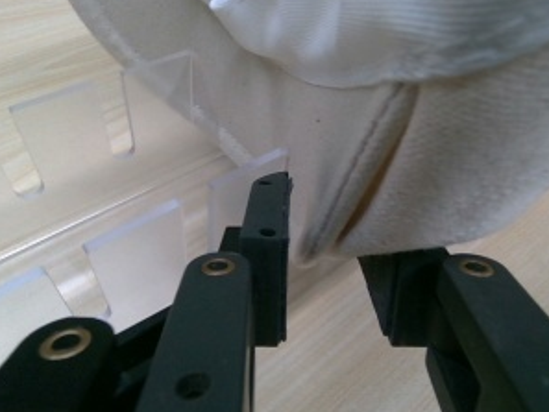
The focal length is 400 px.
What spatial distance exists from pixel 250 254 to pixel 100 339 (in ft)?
0.103

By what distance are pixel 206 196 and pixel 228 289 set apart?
136 millimetres

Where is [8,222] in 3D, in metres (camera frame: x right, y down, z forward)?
(-0.107, 0.007, 0.168)

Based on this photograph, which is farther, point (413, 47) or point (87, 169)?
point (87, 169)

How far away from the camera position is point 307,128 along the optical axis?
118 millimetres

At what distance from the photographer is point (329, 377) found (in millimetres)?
158

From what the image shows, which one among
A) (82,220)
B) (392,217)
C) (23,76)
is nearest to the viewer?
(392,217)

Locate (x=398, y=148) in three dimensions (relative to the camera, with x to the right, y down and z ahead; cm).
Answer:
(2.6, -1.2, 8.4)

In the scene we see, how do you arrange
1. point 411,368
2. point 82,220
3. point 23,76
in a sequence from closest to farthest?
point 411,368 → point 82,220 → point 23,76

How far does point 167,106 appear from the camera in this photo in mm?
174

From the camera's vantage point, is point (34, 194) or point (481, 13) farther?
point (34, 194)

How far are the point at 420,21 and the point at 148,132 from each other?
136 millimetres

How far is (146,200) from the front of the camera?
19.9 cm

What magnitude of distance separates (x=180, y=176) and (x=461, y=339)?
0.167 metres

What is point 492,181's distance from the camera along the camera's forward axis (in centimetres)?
7.7

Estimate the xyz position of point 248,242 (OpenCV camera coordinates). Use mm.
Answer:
(-5, 8, 82)

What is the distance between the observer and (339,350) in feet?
0.541

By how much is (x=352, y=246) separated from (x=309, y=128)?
43 millimetres

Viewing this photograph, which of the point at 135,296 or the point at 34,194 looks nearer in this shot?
the point at 135,296

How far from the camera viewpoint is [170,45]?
0.165m

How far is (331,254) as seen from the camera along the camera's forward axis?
9.7 centimetres

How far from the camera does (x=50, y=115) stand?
0.144 metres

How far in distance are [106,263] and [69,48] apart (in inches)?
8.10
